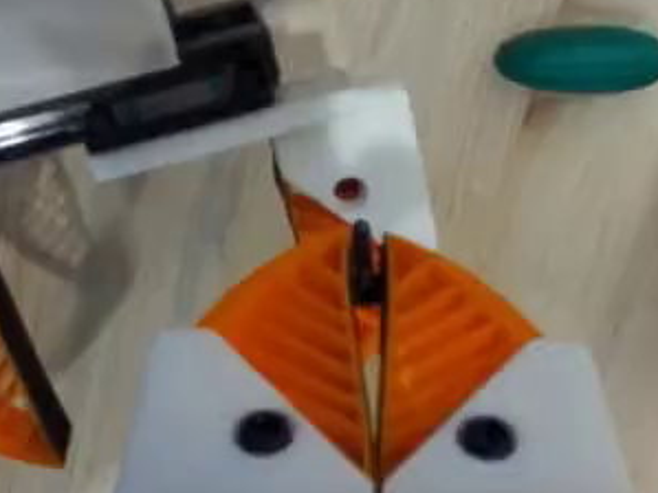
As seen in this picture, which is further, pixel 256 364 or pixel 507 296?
pixel 507 296

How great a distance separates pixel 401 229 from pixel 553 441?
11.3 centimetres

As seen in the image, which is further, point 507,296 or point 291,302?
point 507,296

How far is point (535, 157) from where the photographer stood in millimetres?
438

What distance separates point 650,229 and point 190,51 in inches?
13.74

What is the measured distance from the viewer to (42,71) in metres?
0.178

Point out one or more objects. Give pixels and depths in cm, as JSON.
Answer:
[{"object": "dark green vegetable", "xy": [584, 58], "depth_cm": 39.2}]

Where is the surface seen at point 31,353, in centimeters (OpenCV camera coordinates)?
(-9.5, 3.4, 26.3)

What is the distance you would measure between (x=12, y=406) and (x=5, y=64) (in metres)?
0.129

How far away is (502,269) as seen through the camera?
0.459 metres

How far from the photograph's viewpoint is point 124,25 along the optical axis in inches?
6.71

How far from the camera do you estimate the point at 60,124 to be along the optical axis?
0.669 ft

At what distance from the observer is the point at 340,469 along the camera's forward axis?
0.135 metres

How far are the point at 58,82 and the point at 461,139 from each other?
0.276 meters

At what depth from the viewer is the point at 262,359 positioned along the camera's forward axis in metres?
0.165

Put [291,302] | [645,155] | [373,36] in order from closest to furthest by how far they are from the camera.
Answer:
[291,302] < [373,36] < [645,155]

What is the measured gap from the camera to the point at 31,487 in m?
0.459

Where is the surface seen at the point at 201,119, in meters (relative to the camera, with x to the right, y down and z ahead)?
(-0.033, -0.033, 0.207)
